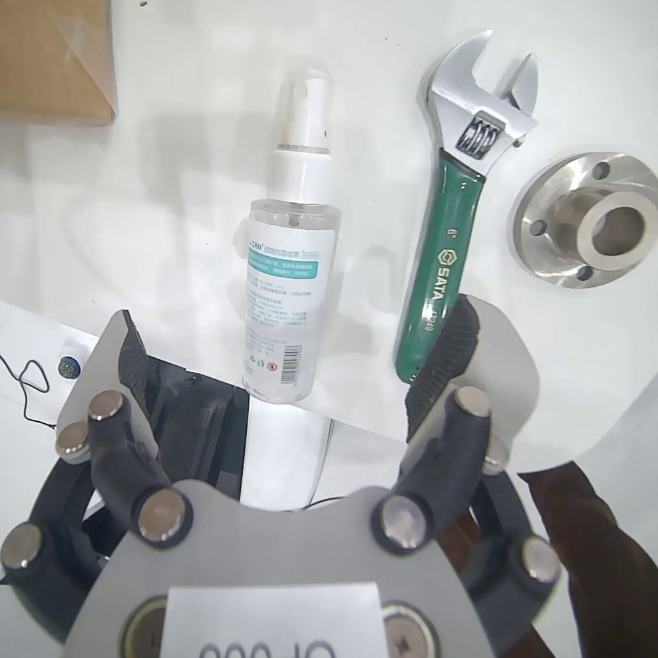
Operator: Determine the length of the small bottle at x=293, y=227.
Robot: Estimated 146 mm.
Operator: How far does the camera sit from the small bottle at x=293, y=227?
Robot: Estimated at 126 mm.
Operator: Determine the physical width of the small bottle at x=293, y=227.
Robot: My estimate is 37 mm.
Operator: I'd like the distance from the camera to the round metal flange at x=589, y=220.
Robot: I'd say 109 mm.
